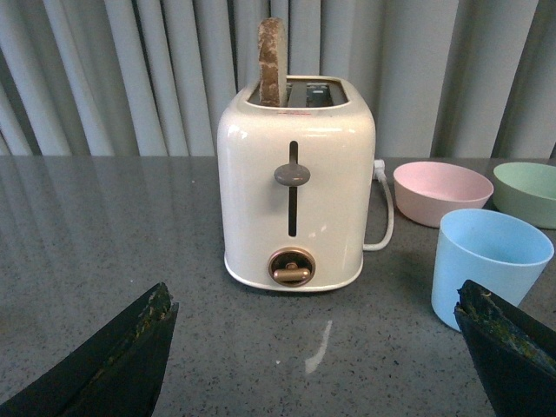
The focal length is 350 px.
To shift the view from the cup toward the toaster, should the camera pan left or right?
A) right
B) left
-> B)
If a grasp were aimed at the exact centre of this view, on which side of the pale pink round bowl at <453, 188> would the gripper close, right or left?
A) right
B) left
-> B)
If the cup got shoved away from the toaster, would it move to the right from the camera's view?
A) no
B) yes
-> B)
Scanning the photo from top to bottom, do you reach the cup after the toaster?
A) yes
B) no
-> A)
